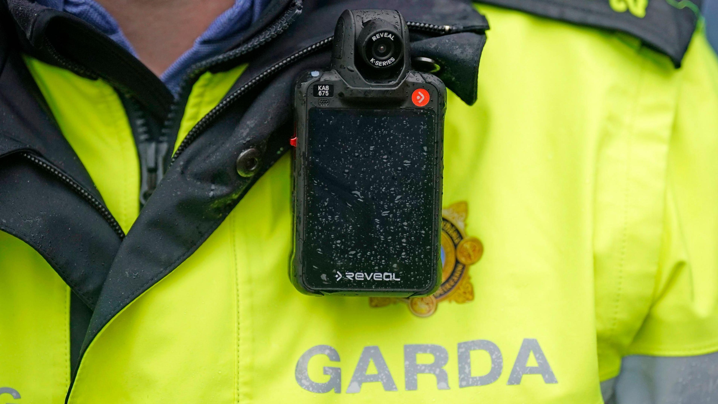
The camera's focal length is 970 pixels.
How much is the width of the zipper pull at <151, 167>? (Unit: centimetres) A rough figure will do. Return JSON.
=> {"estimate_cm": 1}
How long is it, the body-worn camera at <368, 165>? (Unit: centimetres) A rough figure will do. Return JSON.
=> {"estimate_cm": 11}
Could you estimate how far the camera lens housing at <380, 45> is from the camera? (Unit: centimetres) A rough figure will do. Return JSON.
=> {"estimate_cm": 36}
i wonder if the body-worn camera at <368, 165> is wider than 10 centimeters
Return JSON.
=> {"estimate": false}
Jaw opening for the camera lens housing at <380, 45>? (Unit: centimetres) A rough figure will do. Return JSON.
=> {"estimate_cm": 2}
Can you estimate how long the zipper pull at <151, 167> is? (Unit: centimetres) A rough figure will do. Return JSON.
=> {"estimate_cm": 3}
